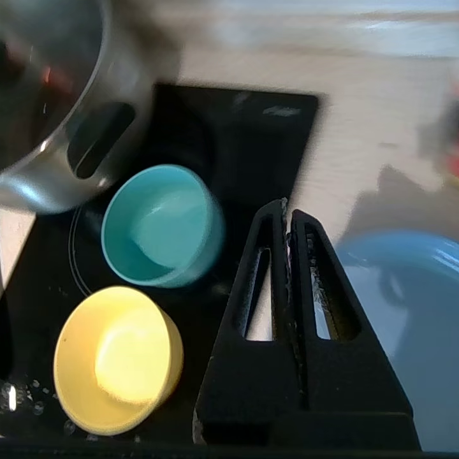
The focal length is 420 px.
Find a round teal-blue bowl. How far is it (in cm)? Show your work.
Location: (162, 225)
Edges: (101, 226), (225, 226)
Span in pixels = 225 - 101 = 124 px
True span ≈ 11.8 cm
Depth = focal length × true span / span in pixels = 420 × 11.8 / 124 = 40.0 cm
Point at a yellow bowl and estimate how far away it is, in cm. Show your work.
Location: (118, 359)
Edges: (69, 317), (158, 406)
Span in pixels = √((158 - 69)² + (406 - 317)²) = 126 px
True span ≈ 11.5 cm
Depth = focal length × true span / span in pixels = 420 × 11.5 / 126 = 38.3 cm
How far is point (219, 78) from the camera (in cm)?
46.3
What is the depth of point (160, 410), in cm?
38.0
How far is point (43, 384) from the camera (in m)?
0.42
